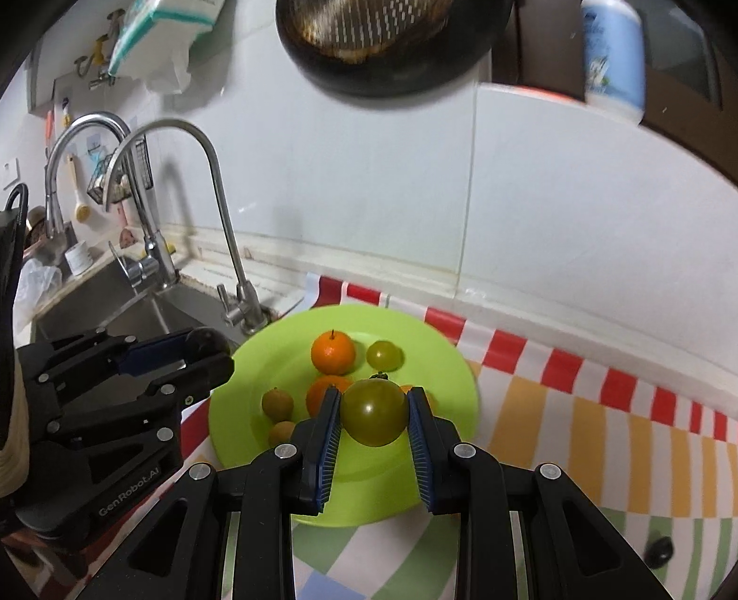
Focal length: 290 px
Q1. How much distance separates the camera from the spot at pixel <211, 260>?
(a) 153.7 centimetres (b) 69.5 centimetres (c) 46.8 centimetres (d) 103.4 centimetres
A1. c

Q2. Depth-wise, which is further back, the spot at pixel <201, 393> or the spot at pixel <347, 279>?
(a) the spot at pixel <201, 393> (b) the spot at pixel <347, 279>
A2. b

Q3. Length of the straight line joining the spot at pixel <185, 337> and the spot at pixel <595, 216>?
(a) 56.4 centimetres (b) 17.4 centimetres (c) 101.6 centimetres (d) 31.3 centimetres
A3. d

